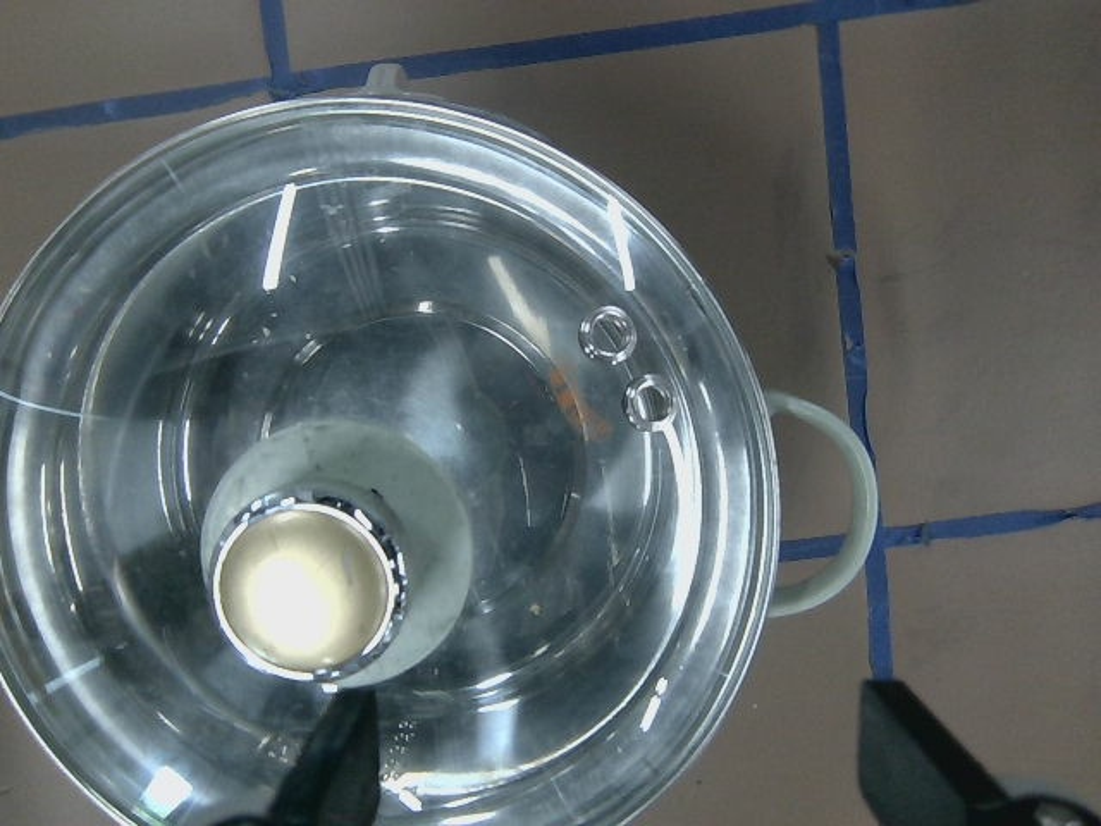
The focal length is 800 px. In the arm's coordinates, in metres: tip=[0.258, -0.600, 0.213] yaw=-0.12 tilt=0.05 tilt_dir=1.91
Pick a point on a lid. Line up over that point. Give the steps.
Lid: pixel (381, 405)
Spot straight below the gripper: (595, 538)
Gap right in the picture ≈ -0.083 m
Gap up in the picture ≈ 0.056 m
Picture right, in the arm's axes = (cos(yaw), sin(yaw)) = (cos(-0.12), sin(-0.12)) = (0.993, -0.120)
Picture up, in the arm's axes = (-sin(yaw), cos(yaw)) = (0.120, 0.993)
Move = gap right × picture right + gap up × picture up = -0.083 × (0.993, -0.120) + 0.056 × (0.120, 0.993) = (-0.076, 0.066) m
Target = tip + move = (0.258, -0.600) + (-0.076, 0.066) = (0.182, -0.534) m
Distance to move = √((-0.076)² + 0.066²) = 0.101 m
Lined up to begin with (within 0.02 m)? 0.101 ≥ 0.02, so no
